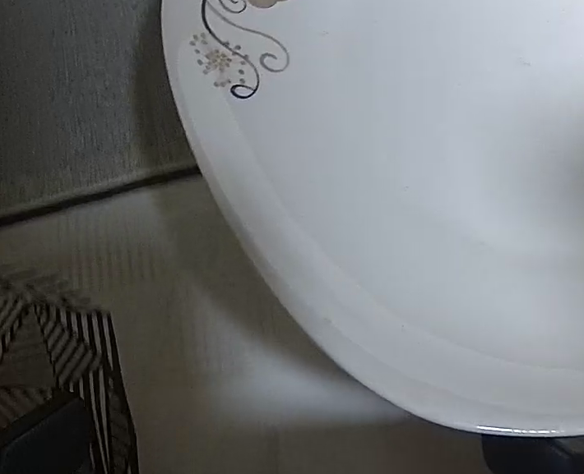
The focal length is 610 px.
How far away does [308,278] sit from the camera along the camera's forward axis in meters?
0.141

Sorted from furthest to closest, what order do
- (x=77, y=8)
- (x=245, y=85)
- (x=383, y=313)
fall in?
(x=77, y=8), (x=245, y=85), (x=383, y=313)

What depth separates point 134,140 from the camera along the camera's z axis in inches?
7.47

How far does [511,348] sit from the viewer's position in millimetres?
140

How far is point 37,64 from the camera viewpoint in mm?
204

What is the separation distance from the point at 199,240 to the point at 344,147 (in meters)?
0.050

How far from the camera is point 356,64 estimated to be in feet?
0.617

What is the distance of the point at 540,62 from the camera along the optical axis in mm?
190

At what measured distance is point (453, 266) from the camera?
0.158 metres

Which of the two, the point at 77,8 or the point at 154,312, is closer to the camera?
the point at 154,312

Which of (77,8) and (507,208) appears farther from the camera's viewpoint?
(77,8)

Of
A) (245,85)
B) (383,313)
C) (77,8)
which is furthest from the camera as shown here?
(77,8)

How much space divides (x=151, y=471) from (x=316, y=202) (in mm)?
86

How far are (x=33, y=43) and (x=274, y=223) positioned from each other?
13.2cm

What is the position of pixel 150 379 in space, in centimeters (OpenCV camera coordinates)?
(-3.9, 3.9, 16.1)

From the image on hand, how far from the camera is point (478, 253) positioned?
16.1 cm

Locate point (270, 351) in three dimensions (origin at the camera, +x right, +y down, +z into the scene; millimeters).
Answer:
(-6, 31, 162)

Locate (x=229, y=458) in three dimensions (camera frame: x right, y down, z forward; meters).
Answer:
(-0.017, 0.059, 0.152)

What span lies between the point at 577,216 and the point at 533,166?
0.022 meters

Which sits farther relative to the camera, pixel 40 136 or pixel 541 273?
pixel 40 136

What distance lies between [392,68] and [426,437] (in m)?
0.114

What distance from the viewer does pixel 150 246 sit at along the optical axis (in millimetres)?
175

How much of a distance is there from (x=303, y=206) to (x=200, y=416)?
0.063 meters
